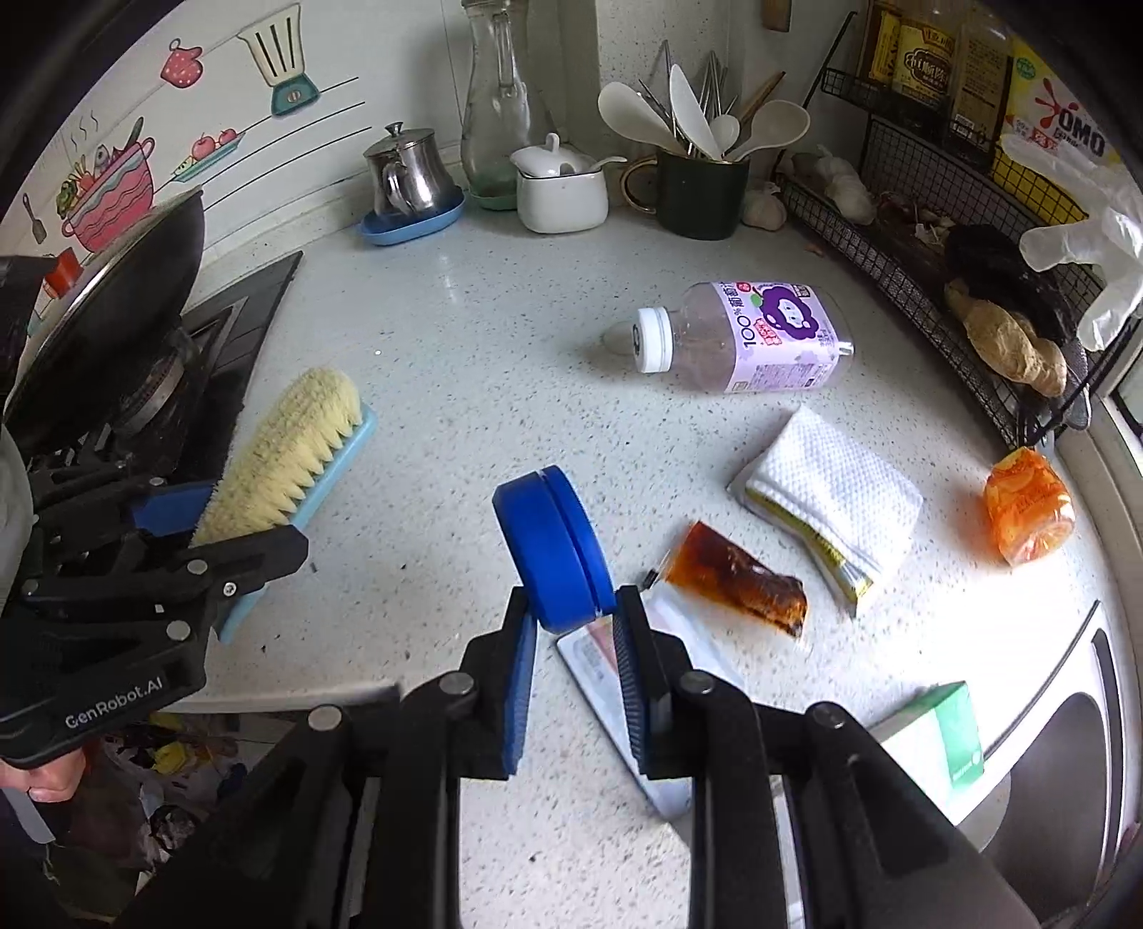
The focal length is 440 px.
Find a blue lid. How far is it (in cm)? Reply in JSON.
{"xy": [553, 547], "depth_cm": 10.5}
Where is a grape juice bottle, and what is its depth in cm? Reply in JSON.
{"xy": [751, 335], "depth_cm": 21.8}
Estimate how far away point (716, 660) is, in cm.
18.1
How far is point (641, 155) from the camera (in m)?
0.336
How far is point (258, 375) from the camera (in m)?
0.310
